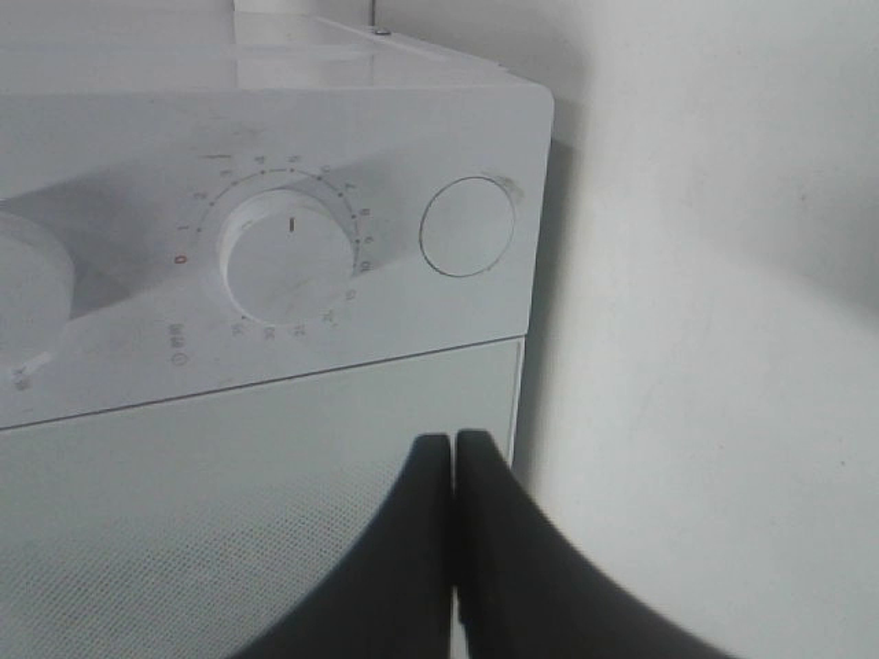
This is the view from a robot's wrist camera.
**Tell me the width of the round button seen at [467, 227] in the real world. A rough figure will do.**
3 centimeters

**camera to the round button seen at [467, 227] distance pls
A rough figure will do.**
23 centimeters

